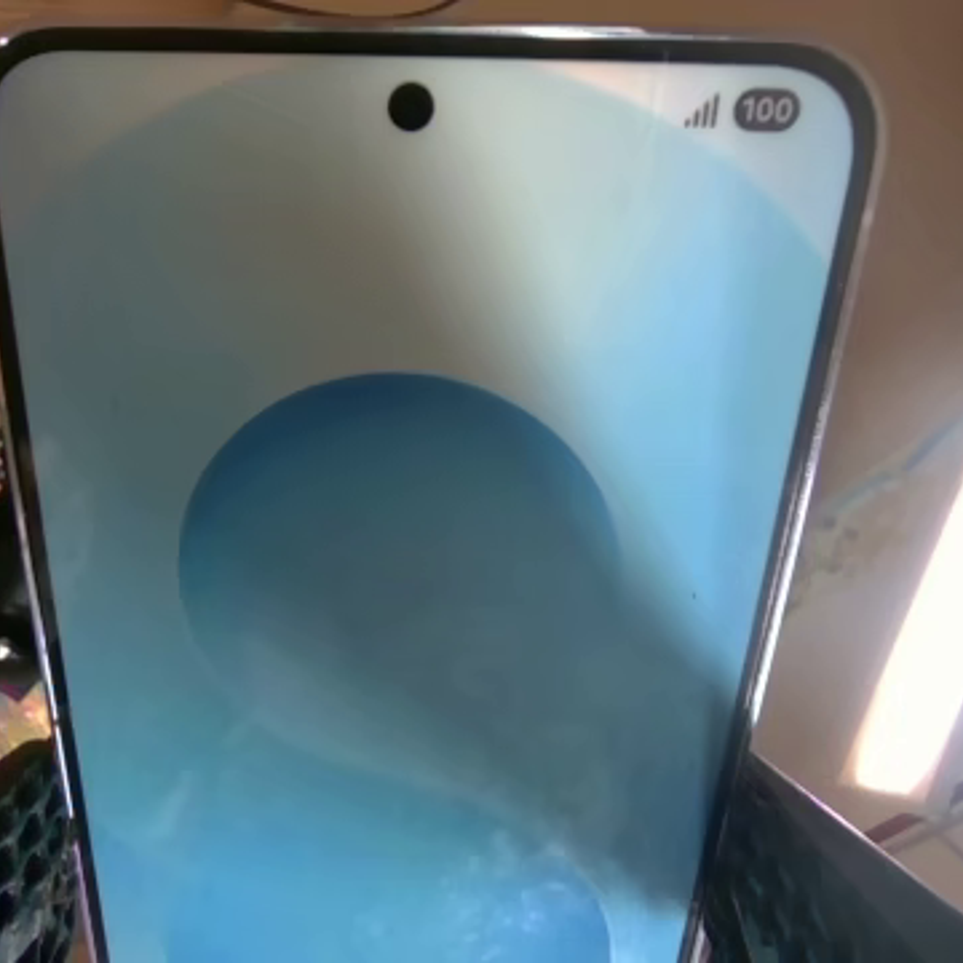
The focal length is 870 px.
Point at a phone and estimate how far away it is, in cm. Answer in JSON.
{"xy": [421, 271], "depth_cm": 6.8}
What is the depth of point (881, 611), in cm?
223.2
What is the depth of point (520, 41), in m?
0.06
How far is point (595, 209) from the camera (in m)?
0.07
